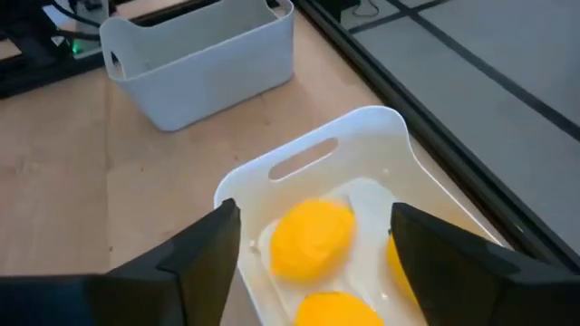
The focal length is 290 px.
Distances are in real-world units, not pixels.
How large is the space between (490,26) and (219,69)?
2038 millimetres

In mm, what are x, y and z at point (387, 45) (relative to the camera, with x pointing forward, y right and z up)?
(1750, 579, 714)

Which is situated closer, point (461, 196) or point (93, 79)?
point (461, 196)

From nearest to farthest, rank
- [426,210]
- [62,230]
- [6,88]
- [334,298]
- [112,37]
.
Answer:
[334,298], [426,210], [62,230], [112,37], [6,88]

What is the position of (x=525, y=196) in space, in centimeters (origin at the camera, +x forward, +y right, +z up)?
(109.5, 88.4, -12.1)

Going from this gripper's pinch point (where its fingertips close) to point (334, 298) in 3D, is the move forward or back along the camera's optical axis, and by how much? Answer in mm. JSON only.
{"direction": "forward", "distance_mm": 67}

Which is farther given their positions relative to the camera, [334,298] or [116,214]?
[116,214]

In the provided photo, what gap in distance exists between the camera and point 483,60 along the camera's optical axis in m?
1.565

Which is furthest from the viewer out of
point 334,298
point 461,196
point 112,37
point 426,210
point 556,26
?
point 556,26

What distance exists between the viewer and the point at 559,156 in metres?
1.175

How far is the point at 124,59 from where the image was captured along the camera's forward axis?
1.084 feet

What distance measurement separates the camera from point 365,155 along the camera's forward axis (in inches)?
8.98

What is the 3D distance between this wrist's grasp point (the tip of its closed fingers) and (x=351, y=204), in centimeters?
14.5

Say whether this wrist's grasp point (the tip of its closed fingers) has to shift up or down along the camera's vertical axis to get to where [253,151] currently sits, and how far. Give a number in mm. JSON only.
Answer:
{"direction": "up", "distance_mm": 32}

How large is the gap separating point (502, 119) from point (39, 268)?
1.616 m

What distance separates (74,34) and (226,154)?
31.4 centimetres

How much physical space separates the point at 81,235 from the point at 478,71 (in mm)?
1804

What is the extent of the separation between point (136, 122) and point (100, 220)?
0.128 metres

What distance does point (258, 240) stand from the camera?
0.239 m

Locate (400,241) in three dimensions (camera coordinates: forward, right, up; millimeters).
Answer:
(98, 37, -26)

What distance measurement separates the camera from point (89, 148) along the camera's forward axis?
0.337 m

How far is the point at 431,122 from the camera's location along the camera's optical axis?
0.273 m

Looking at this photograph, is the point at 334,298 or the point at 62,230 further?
the point at 62,230

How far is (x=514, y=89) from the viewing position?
141.6 centimetres

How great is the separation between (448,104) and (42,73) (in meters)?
1.510

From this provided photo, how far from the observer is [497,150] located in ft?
4.027

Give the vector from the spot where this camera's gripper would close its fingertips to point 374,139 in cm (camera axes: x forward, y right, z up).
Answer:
(10.6, 5.1, 3.7)
